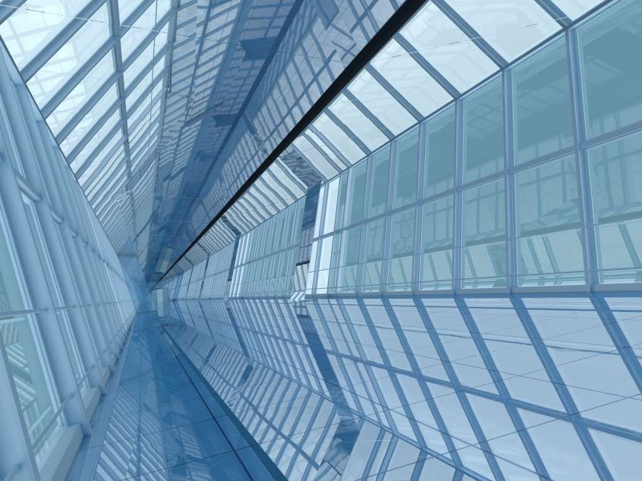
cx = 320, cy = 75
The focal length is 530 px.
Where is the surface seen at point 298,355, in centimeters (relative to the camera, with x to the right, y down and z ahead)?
(-27, 335, 634)

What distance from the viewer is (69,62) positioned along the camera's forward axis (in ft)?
25.7

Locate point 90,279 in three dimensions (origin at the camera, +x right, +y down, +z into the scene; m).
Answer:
(-4.19, 3.71, 9.64)

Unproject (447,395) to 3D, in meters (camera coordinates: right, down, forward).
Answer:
(0.84, 2.14, 3.54)

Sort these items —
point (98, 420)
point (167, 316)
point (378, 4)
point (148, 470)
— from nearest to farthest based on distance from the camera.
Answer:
point (148, 470), point (98, 420), point (378, 4), point (167, 316)

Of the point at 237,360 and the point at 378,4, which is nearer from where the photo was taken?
the point at 378,4

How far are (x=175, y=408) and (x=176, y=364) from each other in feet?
10.4

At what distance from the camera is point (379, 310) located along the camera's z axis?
411 inches

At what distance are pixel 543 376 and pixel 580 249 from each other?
4304 cm

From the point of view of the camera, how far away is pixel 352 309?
1199 cm

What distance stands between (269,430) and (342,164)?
1530 centimetres

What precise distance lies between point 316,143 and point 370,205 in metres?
27.0

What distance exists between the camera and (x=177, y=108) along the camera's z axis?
950 cm

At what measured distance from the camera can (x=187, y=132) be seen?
1085 centimetres

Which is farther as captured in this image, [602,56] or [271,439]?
[602,56]

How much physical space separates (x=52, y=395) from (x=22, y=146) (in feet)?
137

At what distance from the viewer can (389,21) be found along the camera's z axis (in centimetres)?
666

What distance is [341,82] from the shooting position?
8649mm

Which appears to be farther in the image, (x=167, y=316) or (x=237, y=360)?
(x=167, y=316)

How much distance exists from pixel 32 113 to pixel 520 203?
38952 mm

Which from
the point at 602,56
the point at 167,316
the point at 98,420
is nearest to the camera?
the point at 98,420

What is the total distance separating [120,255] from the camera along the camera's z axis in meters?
17.5

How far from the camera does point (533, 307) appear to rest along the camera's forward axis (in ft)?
23.8
